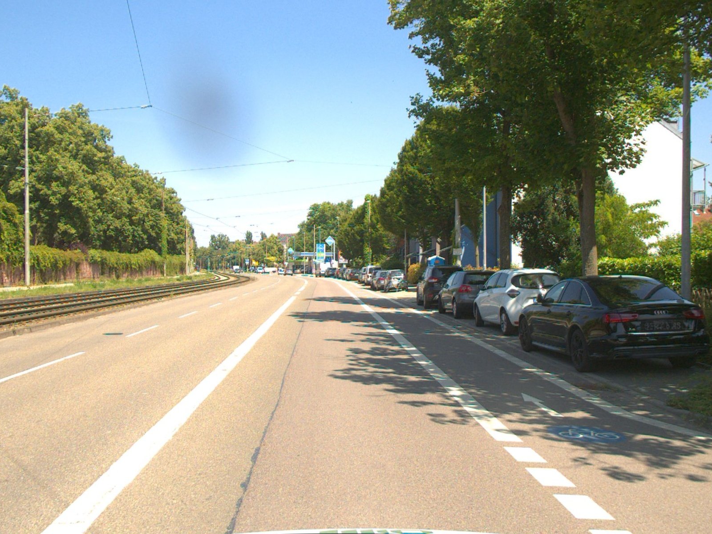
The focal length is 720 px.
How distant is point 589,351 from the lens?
37.3ft

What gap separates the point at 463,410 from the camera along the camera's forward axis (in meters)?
8.15

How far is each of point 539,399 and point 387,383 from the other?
201cm

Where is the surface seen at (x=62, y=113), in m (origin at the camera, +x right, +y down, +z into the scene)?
(-31.20, -15.55, 75.74)

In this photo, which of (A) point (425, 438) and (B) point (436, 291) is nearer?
(A) point (425, 438)

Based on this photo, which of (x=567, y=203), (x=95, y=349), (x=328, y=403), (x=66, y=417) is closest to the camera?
(x=66, y=417)

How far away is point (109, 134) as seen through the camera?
78.3 meters

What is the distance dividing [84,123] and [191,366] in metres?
71.9

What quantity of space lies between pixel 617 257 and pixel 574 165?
1273 centimetres

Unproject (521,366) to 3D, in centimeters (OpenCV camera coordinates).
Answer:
(281, 161, 1227)

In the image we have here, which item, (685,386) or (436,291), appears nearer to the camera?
(685,386)

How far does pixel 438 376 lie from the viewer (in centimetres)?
1083

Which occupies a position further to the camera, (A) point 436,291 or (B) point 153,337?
(A) point 436,291

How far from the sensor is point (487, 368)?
1186 cm

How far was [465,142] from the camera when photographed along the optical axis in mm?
30430

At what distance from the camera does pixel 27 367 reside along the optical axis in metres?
11.6

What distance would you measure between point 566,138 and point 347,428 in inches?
570

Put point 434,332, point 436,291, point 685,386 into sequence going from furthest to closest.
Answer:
point 436,291, point 434,332, point 685,386

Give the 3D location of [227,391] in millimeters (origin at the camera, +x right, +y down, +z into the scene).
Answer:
(-1601, 1484, 8929)

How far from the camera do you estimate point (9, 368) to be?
1157cm

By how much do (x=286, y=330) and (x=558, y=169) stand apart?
8.44 metres

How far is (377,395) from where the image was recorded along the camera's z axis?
8.91 metres

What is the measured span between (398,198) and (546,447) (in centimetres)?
6114
